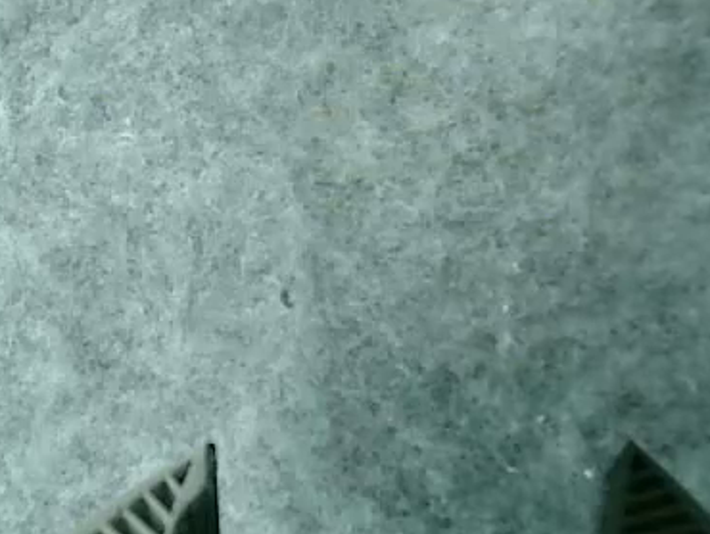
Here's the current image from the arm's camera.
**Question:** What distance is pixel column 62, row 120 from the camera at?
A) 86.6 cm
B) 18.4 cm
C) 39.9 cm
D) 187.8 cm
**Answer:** B) 18.4 cm

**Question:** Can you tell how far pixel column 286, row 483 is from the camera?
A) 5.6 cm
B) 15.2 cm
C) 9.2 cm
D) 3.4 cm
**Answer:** B) 15.2 cm

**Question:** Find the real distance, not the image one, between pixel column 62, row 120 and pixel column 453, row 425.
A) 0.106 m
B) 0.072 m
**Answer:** A) 0.106 m

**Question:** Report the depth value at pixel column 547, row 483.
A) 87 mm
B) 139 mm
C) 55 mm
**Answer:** B) 139 mm

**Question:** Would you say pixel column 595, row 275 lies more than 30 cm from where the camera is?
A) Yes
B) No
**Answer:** B) No

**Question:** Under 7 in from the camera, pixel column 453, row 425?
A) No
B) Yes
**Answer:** B) Yes

